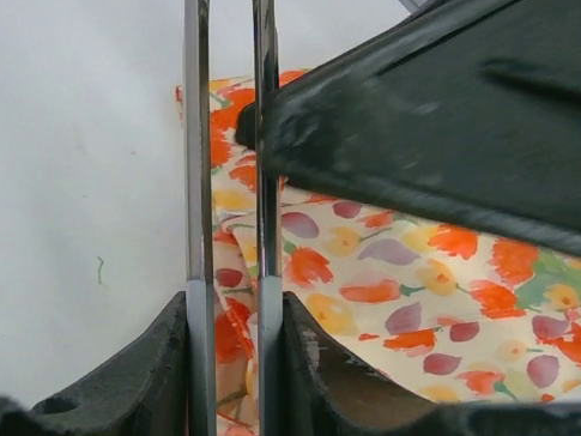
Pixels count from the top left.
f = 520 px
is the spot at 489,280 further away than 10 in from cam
yes
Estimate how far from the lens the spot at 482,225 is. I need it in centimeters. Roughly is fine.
approximately 8 cm
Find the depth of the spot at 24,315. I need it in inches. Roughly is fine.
approximately 10 in
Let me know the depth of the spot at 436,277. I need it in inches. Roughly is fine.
approximately 13 in
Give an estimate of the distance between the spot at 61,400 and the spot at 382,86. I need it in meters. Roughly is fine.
approximately 0.07 m
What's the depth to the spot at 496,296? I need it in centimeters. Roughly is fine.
approximately 35 cm
